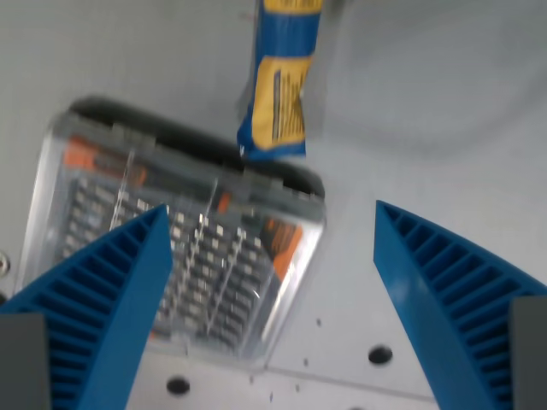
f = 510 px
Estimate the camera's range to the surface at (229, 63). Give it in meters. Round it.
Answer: approx. 0.30 meters
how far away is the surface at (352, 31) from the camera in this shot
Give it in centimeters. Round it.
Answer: approx. 29 centimeters
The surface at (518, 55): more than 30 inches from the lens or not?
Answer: no
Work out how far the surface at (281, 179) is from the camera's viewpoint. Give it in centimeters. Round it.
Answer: approx. 32 centimeters
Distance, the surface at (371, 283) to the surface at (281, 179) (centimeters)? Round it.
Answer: approx. 10 centimeters
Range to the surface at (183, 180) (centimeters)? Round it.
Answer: approx. 31 centimeters
